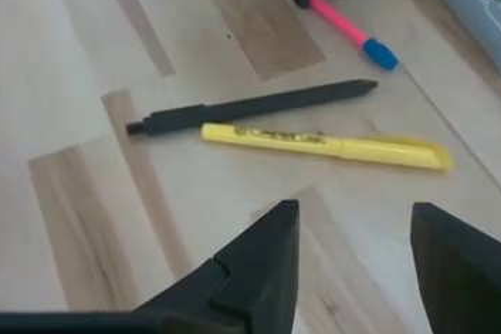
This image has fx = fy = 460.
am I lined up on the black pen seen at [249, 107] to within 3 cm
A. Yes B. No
B. No
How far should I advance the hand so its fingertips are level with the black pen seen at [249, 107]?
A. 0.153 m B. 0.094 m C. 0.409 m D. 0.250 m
A. 0.153 m
